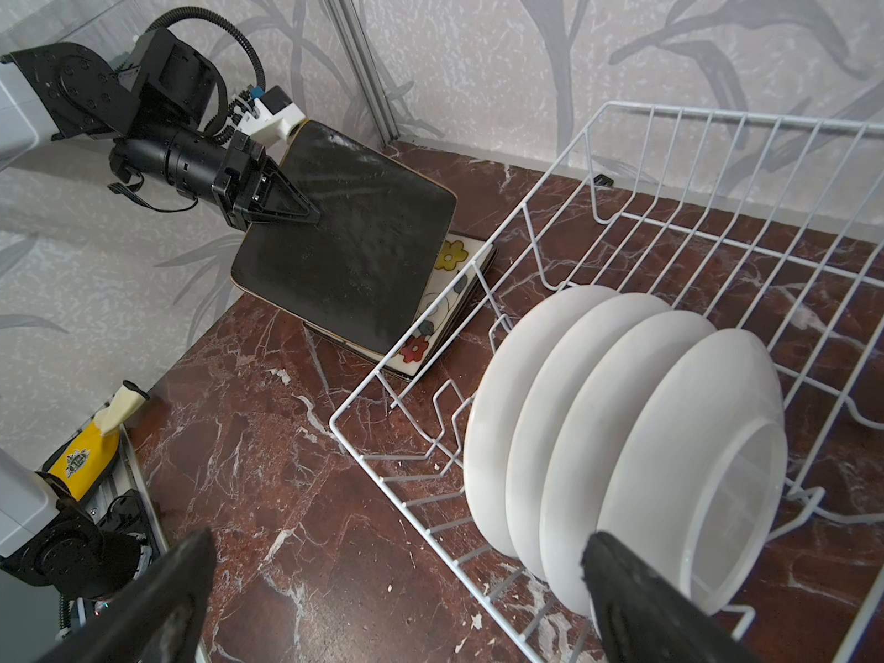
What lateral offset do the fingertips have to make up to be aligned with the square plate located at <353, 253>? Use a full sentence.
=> The lateral shift required before the jaws line up with the square plate located at <353, 253> is 4.1 cm left.
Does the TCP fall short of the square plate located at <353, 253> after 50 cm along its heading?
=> no
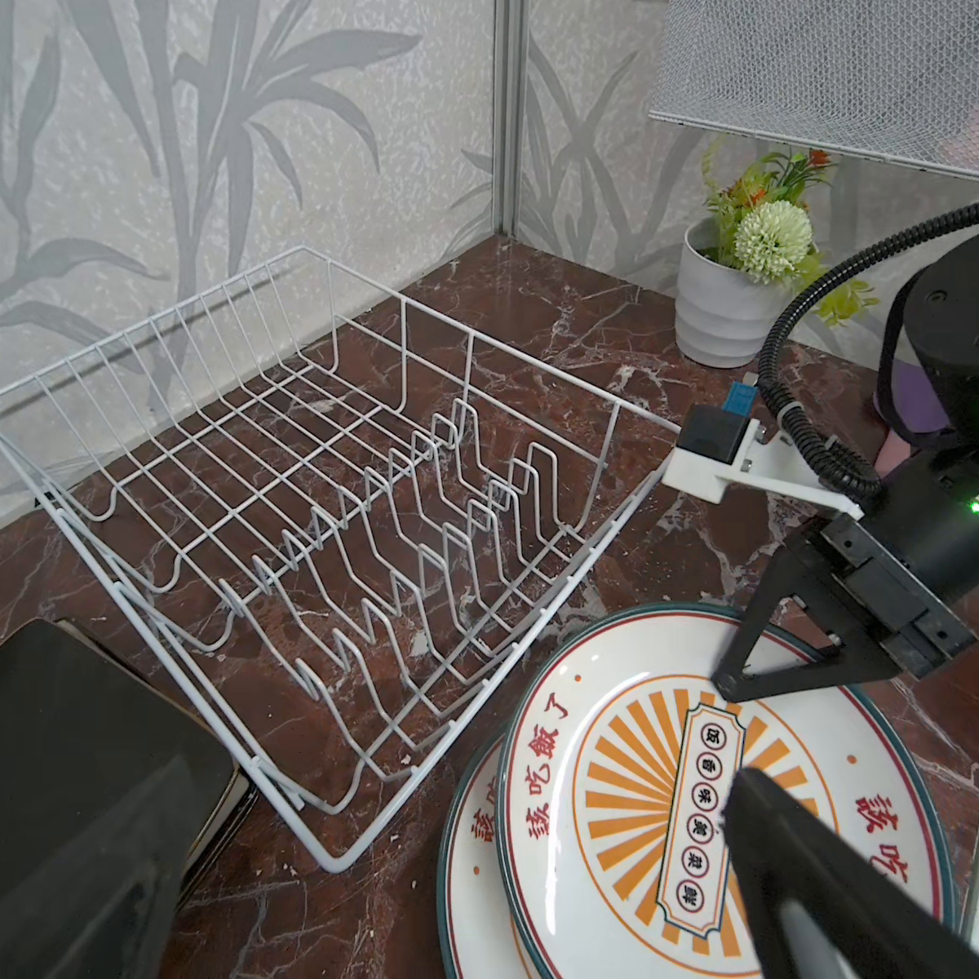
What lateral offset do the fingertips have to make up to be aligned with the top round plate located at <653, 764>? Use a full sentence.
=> The lateral shift required before the jaws line up with the top round plate located at <653, 764> is 10.7 cm right.
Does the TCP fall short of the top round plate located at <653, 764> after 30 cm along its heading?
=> no
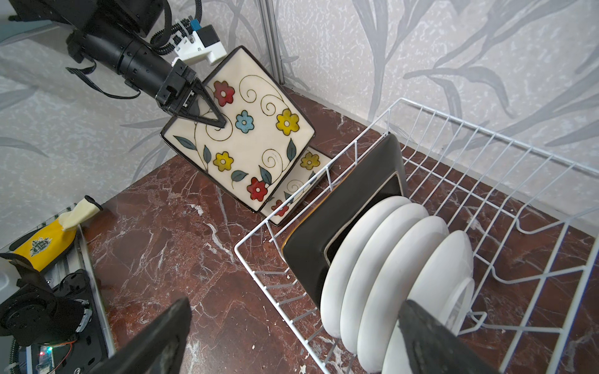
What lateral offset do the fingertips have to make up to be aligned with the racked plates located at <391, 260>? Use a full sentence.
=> The lateral shift required before the jaws line up with the racked plates is 10.2 cm right.
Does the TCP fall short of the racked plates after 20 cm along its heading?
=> no
